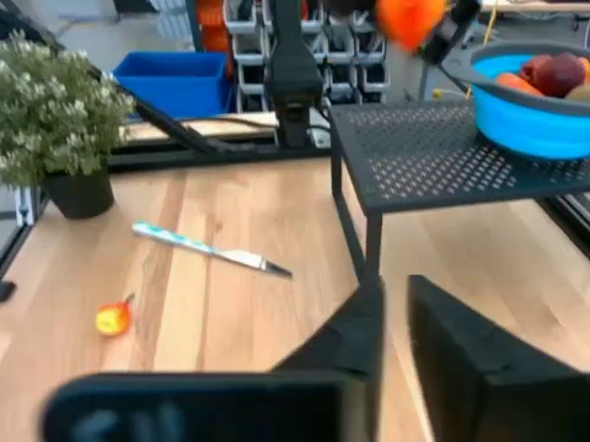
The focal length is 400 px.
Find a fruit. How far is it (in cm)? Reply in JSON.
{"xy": [558, 75], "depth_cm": 41.9}
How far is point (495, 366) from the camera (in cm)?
5.9
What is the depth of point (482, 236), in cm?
53.9
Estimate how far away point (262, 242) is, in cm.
51.2
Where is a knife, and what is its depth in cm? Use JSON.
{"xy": [239, 257], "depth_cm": 48.5}
